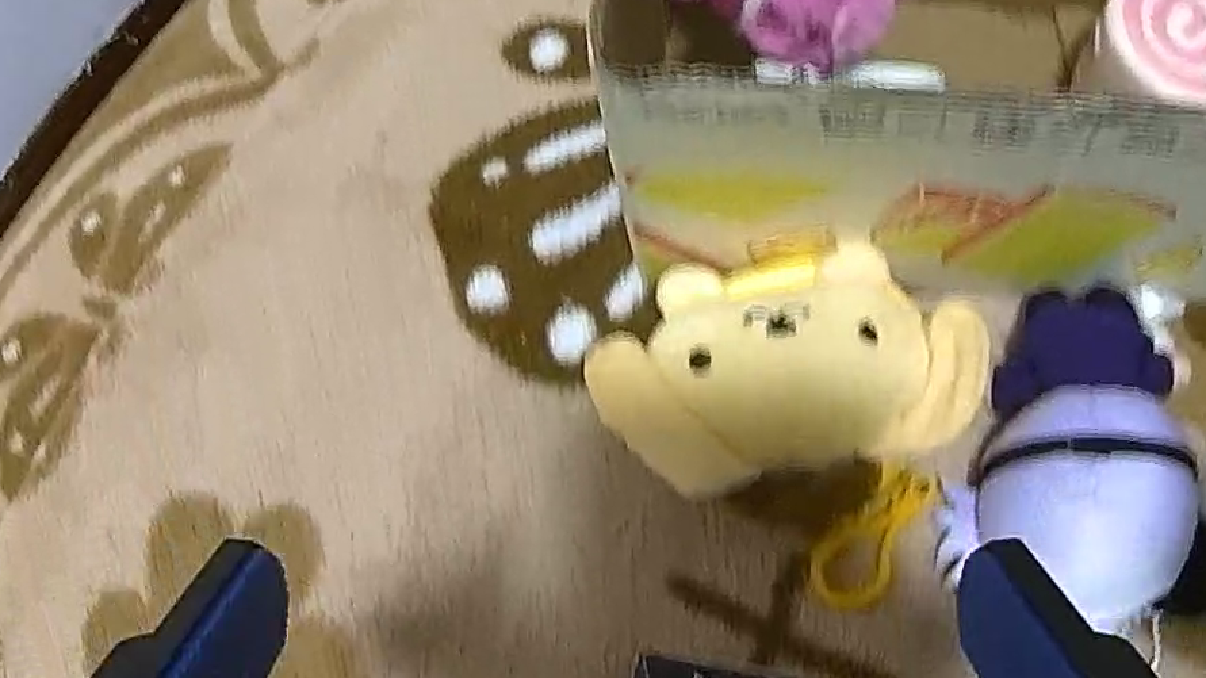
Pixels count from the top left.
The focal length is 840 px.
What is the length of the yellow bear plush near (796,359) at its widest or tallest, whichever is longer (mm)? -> 116 mm.
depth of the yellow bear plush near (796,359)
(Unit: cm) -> 22.1 cm.
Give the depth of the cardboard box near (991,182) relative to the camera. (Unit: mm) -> 204 mm.
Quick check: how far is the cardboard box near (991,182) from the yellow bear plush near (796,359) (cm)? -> 7.1 cm.
